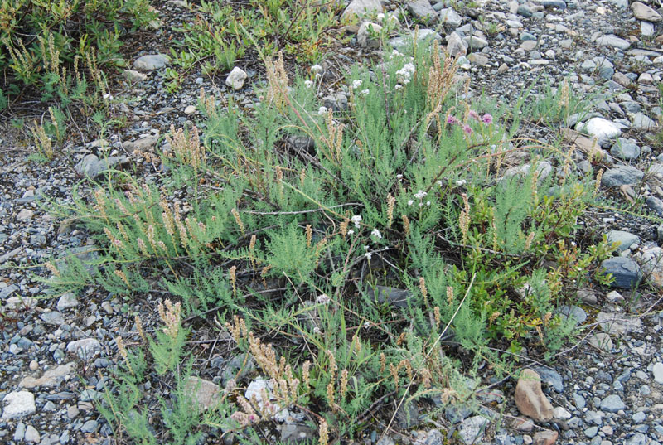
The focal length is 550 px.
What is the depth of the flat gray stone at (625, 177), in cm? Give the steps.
Edges: (601, 179), (644, 174)
True size ~ 29.5 cm
Apparent size = sqrt((644 - 601)**2 + (179 - 174)**2) = 43 px
Depth = focal length * true size / apparent size = 550 * 29.5 / 43 = 377.3 cm
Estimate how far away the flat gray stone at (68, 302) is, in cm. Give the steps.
Edges: (56, 303), (78, 303)
True size ~ 12.9 cm
Apparent size = 78 - 56 = 22 px
Depth = focal length * true size / apparent size = 550 * 12.9 / 22 = 322.5 cm
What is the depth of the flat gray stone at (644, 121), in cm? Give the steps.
Edges: (630, 122), (655, 122)
True size ~ 18.7 cm
Apparent size = 655 - 630 = 25 px
Depth = focal length * true size / apparent size = 550 * 18.7 / 25 = 411.4 cm
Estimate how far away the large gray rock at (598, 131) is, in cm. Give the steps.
Edges: (574, 127), (621, 132)
True size ~ 35.0 cm
Apparent size = sqrt((621 - 574)**2 + (132 - 127)**2) = 47 px
Depth = focal length * true size / apparent size = 550 * 35.0 / 47 = 409.6 cm
